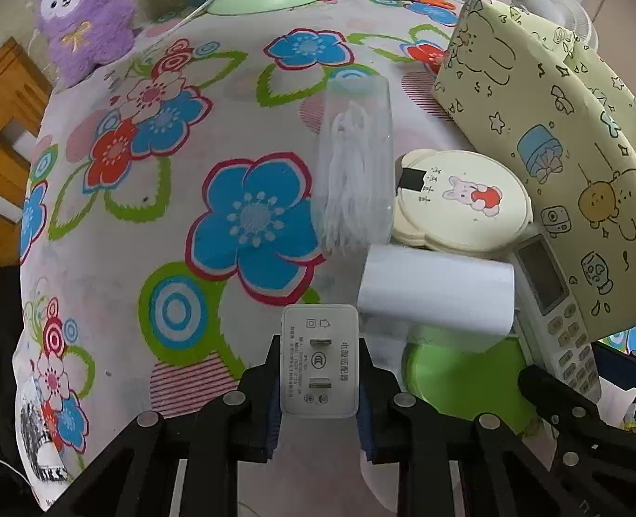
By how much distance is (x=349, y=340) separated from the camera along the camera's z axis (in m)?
0.093

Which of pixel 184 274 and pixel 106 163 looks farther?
pixel 106 163

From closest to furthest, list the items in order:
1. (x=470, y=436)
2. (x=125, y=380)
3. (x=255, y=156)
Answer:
1. (x=470, y=436)
2. (x=125, y=380)
3. (x=255, y=156)

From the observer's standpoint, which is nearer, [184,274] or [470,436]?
[470,436]

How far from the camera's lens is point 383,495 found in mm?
95

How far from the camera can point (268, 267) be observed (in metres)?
0.145

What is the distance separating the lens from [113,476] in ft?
0.137

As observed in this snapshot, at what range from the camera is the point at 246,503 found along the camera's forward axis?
0.346 ft

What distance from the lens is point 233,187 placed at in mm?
161

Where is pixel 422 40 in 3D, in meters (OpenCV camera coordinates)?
(0.109, -0.227, 0.219)

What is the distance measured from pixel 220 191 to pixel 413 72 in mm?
187

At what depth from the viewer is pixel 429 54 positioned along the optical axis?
0.210 metres

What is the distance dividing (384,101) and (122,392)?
0.203m

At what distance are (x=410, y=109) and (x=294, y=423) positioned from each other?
213mm

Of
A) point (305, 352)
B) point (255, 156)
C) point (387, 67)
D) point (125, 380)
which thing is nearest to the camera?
point (305, 352)

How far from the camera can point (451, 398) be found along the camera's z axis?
0.117 m

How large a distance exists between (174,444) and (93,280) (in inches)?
5.50

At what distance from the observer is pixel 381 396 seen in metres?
0.081

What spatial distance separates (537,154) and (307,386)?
0.515ft

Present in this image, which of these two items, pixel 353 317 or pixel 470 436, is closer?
pixel 470 436

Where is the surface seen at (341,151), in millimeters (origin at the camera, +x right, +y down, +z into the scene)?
(9, -42, 107)

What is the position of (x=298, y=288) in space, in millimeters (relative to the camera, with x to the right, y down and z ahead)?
(-10, 15, 142)
